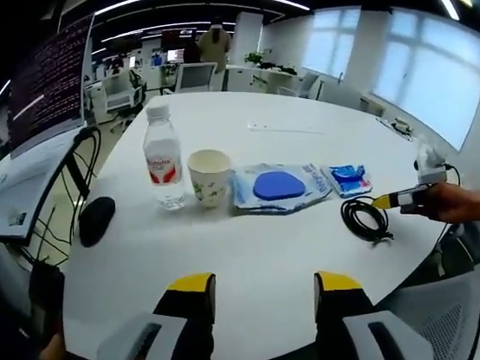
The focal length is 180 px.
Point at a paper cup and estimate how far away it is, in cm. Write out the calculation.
Pixel: (209, 165)
Edges: (208, 149), (208, 206)
Size in the image = 206 - 149 = 57 px
True size ≈ 9.5 cm
Depth = focal length · true size / size in the image = 180 · 9.5 / 57 = 30.0 cm
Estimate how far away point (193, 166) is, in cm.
26.4
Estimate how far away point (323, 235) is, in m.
0.301
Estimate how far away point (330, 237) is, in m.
0.300
